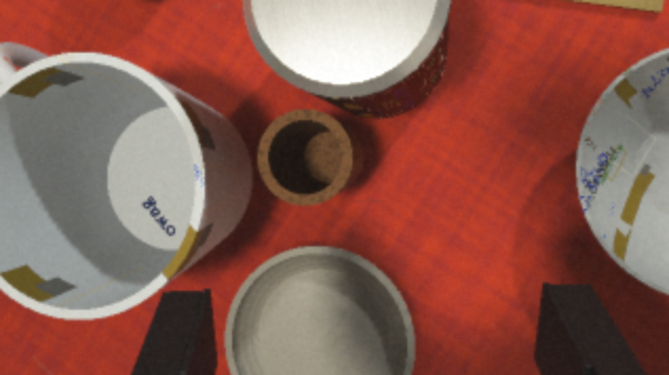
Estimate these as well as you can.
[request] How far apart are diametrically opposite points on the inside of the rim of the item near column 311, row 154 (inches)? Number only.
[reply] 1.2
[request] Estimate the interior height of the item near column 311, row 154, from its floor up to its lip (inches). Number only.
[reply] 2.4
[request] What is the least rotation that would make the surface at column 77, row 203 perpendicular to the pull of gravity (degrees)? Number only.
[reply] 84
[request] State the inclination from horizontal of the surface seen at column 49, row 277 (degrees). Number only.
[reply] 85
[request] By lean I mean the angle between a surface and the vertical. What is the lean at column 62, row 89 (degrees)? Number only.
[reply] 6
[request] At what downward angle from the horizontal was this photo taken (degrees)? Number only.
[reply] 81
